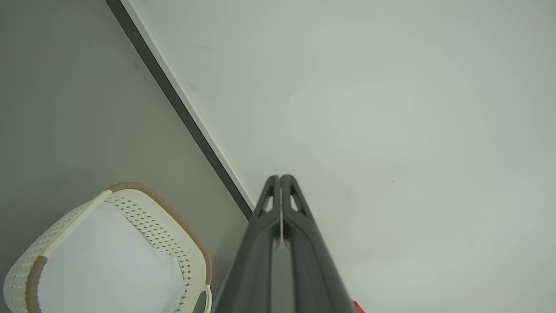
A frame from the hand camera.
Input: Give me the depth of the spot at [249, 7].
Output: I'd estimate 56.6 centimeters.
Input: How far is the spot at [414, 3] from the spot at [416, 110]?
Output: Straight line: 26.6 centimeters.
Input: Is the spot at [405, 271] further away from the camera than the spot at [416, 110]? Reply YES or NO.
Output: YES
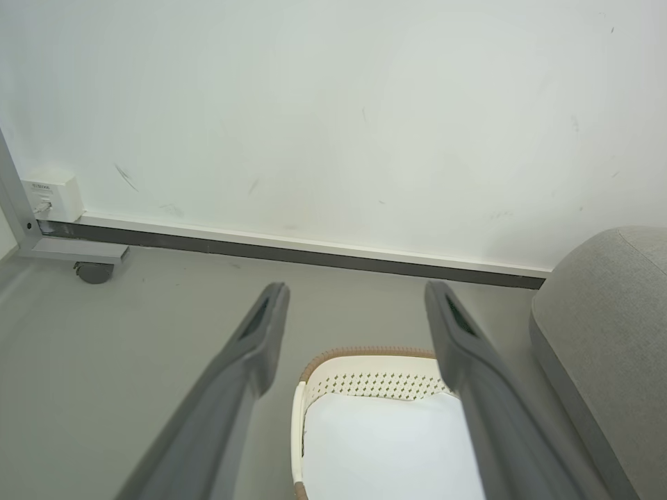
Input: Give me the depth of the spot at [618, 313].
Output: I'd estimate 48.5 centimeters.
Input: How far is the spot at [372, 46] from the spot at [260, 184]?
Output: Straight line: 34.3 centimeters.
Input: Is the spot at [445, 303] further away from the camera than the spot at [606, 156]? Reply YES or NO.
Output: NO
